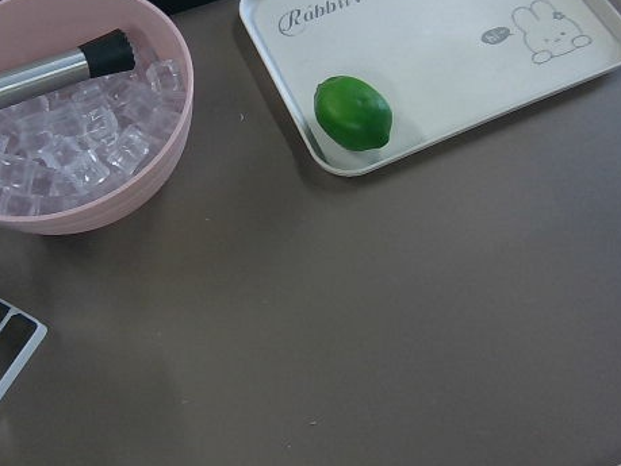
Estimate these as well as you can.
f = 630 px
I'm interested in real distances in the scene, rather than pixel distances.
Say how far pixel (x=296, y=207) is from pixel (x=617, y=258).
Answer:
~25 cm
How far does the camera sit from pixel (x=581, y=222)?
Answer:
~50 cm
Along the viewing direction, how far away is pixel (x=566, y=322)?
Answer:
~46 cm
